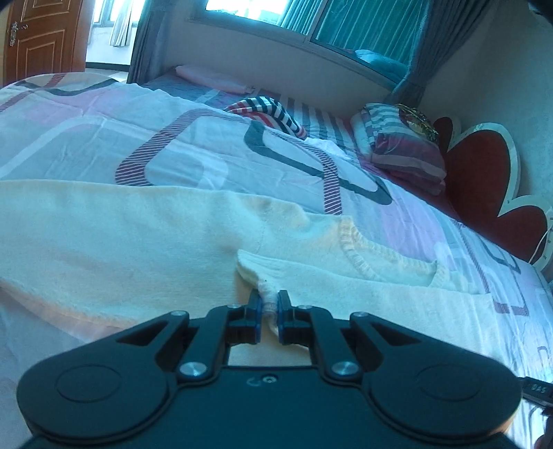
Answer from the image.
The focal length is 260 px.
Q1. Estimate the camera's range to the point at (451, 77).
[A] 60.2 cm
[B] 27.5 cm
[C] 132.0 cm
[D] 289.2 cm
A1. C

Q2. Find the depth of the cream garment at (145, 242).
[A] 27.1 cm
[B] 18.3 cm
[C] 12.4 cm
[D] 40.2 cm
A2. B

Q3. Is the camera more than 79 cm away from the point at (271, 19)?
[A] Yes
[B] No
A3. A

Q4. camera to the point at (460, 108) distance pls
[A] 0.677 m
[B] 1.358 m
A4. B

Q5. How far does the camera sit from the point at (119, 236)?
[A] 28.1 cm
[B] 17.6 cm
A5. B

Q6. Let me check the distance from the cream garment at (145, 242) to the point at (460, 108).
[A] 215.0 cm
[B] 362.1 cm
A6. A

